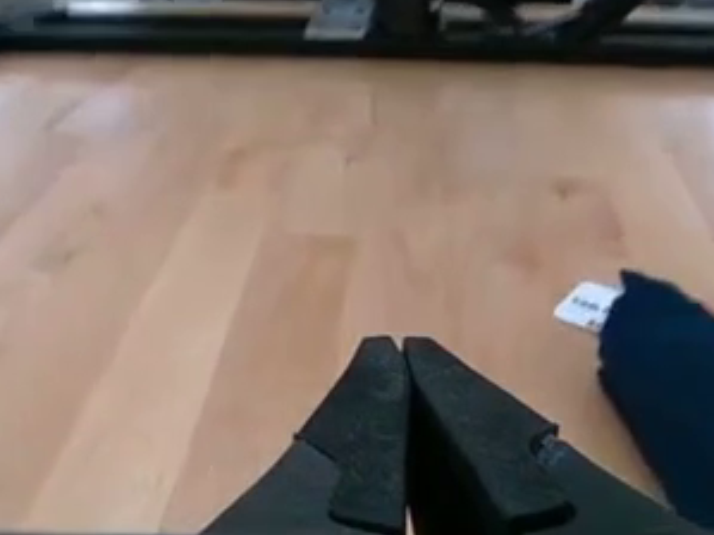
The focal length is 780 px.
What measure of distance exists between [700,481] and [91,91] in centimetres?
52.8

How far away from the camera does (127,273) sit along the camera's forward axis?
1.278 feet

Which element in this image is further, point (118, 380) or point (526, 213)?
point (526, 213)

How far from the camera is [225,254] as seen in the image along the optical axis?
40.4cm

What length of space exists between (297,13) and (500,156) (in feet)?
1.043

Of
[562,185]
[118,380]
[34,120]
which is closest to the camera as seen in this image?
[118,380]

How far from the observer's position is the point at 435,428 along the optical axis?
8.3 cm

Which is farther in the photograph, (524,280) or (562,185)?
(562,185)

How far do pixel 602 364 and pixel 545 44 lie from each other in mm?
413

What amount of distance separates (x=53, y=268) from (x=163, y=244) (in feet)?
0.188

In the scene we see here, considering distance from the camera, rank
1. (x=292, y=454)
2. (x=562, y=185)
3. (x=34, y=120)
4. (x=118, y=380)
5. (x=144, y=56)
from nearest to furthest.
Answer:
(x=292, y=454) → (x=118, y=380) → (x=562, y=185) → (x=34, y=120) → (x=144, y=56)

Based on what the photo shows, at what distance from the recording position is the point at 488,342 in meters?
0.341

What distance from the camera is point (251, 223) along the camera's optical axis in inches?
16.94

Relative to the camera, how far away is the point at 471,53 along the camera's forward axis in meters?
0.651

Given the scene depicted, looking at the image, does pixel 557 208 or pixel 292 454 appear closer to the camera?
pixel 292 454

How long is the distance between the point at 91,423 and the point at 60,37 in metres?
0.508

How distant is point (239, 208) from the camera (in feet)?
1.457

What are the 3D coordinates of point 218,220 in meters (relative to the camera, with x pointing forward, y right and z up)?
(0.434, -0.078, 0.026)

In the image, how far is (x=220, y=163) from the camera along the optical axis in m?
0.494

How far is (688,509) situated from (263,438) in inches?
5.80

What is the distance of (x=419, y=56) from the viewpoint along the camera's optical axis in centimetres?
65.8

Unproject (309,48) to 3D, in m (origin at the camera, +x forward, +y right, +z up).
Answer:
(0.668, -0.042, 0.190)

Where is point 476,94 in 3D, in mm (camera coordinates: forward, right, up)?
(592, 90, 132)
